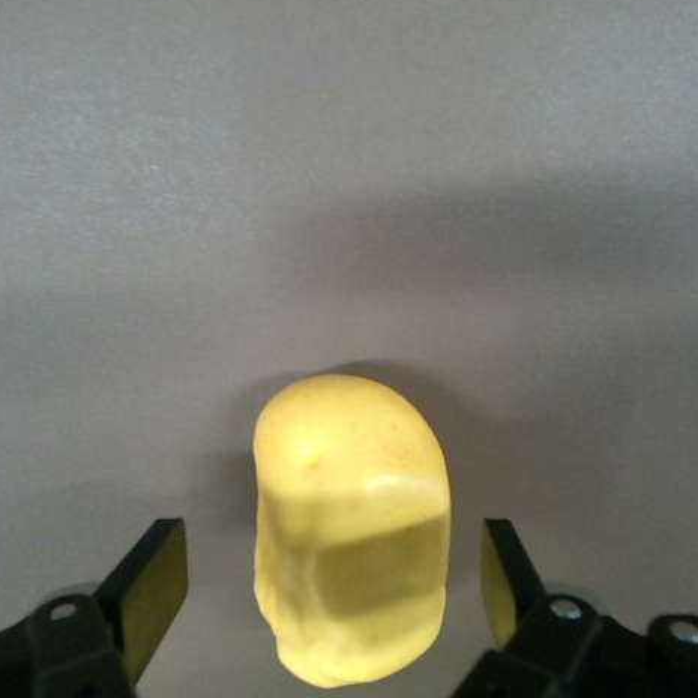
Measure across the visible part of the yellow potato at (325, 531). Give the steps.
Physical size ~ 5.5 cm
Edge pixels: (255, 531), (449, 531)
Size in the image = 449 - 255 = 194 px
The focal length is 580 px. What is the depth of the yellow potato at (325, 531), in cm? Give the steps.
Depth = focal length * physical size / size in the image = 580 * 5.5 / 194 = 16.4 cm
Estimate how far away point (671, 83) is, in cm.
16.9
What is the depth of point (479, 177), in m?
0.174
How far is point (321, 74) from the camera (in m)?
0.166
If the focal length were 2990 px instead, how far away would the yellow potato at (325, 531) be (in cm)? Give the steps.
Depth = focal length * physical size / size in the image = 2990 * 5.5 / 194 = 84.8 cm
